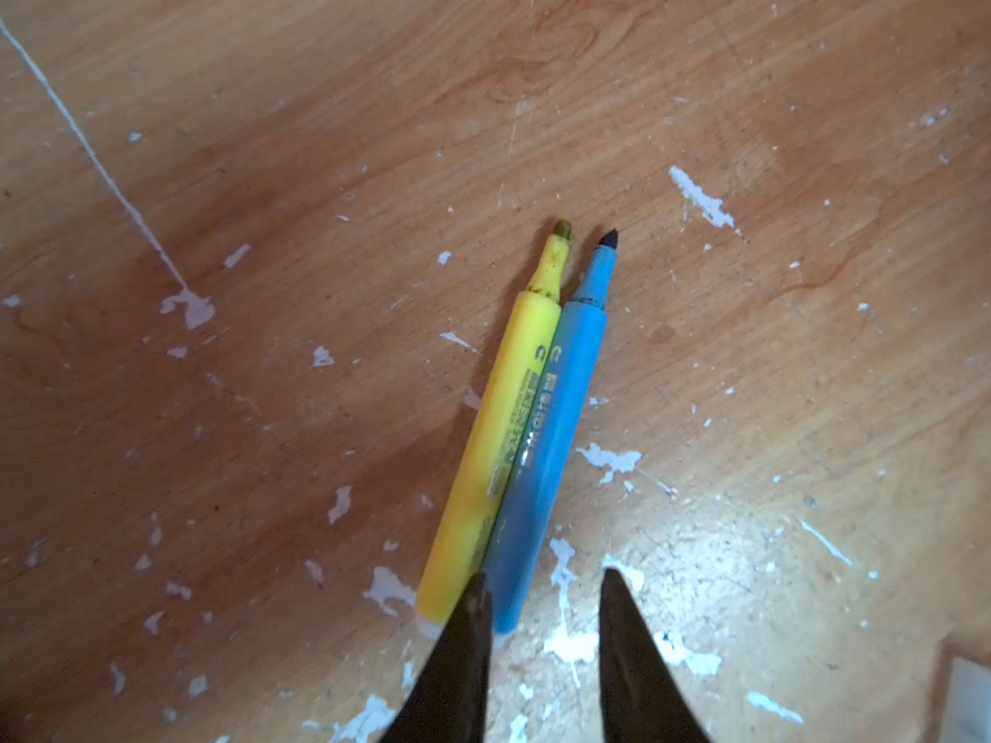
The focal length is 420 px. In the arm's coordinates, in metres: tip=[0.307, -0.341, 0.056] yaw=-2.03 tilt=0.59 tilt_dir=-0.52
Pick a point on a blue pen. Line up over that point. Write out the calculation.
Blue pen: pixel (551, 423)
Where the gripper would land: (529, 554)
Offset right in the picture ≈ 0.006 m
Offset up in the picture ≈ 0.035 m
Picture right, in the arm's axes = (cos(yaw), sin(yaw)) = (cos(-2.03), sin(-2.03)) = (-0.443, -0.896)
Picture up, in the arm's axes = (-sin(yaw), cos(yaw)) = (0.896, -0.443)
Move = offset right × picture right + offset up × picture up = 0.006 × (-0.443, -0.896) + 0.035 × (0.896, -0.443) = (0.029, -0.021) m
Goal = tip + move = (0.307, -0.341) + (0.029, -0.021) = (0.336, -0.362) m
Distance to move = √(0.029² + (-0.021)²) = 0.036 m
Lined up already (within 0.02 m)? 0.036 ≥ 0.02, so no
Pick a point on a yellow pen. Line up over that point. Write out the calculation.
Yellow pen: pixel (498, 435)
Where the gripper would land: (529, 554)
Offset right in the picture ≈ -0.009 m
Offset up in the picture ≈ 0.032 m
Picture right, in the arm's axes = (cos(yaw), sin(yaw)) = (cos(-2.03), sin(-2.03)) = (-0.443, -0.896)
Picture up, in the arm's axes = (-sin(yaw), cos(yaw)) = (0.896, -0.443)
Move = offset right × picture right + offset up × picture up = -0.009 × (-0.443, -0.896) + 0.032 × (0.896, -0.443) = (0.033, -0.006) m
Goal = tip + move = (0.307, -0.341) + (0.033, -0.006) = (0.340, -0.347) m
Distance to move = √(0.033² + (-0.006)²) = 0.034 m
Lined up already (within 0.02 m)? 0.034 ≥ 0.02, so no
